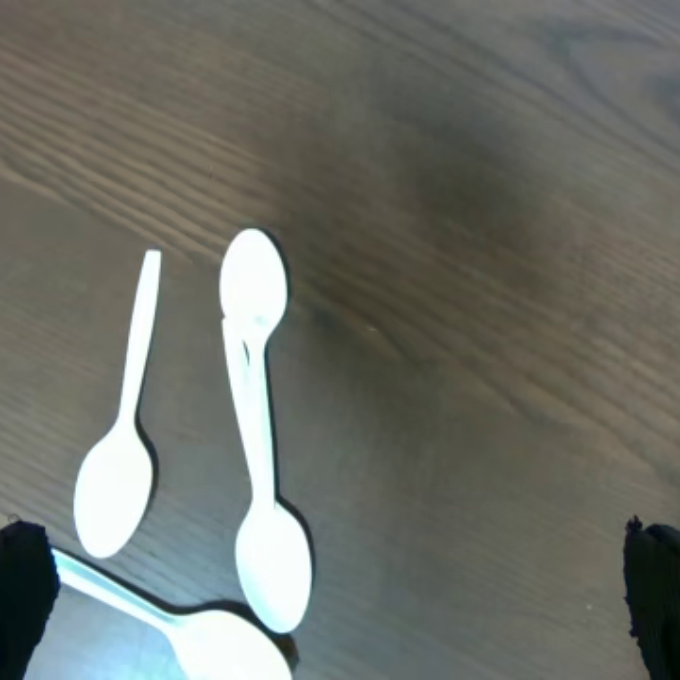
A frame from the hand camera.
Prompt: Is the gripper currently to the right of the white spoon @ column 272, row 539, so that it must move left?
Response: Yep.

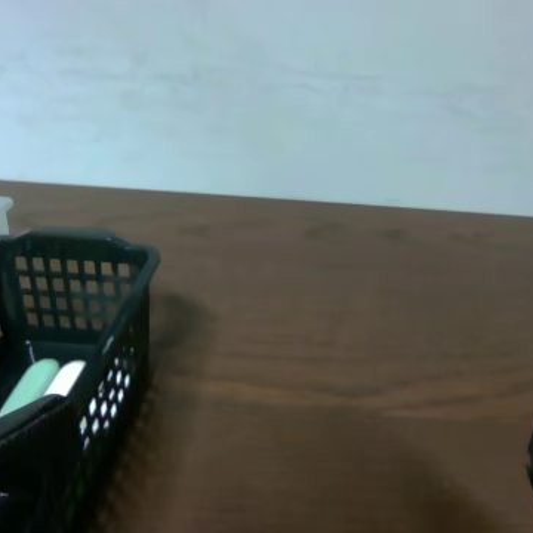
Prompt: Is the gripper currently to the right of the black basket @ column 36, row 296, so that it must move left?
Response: Yep.

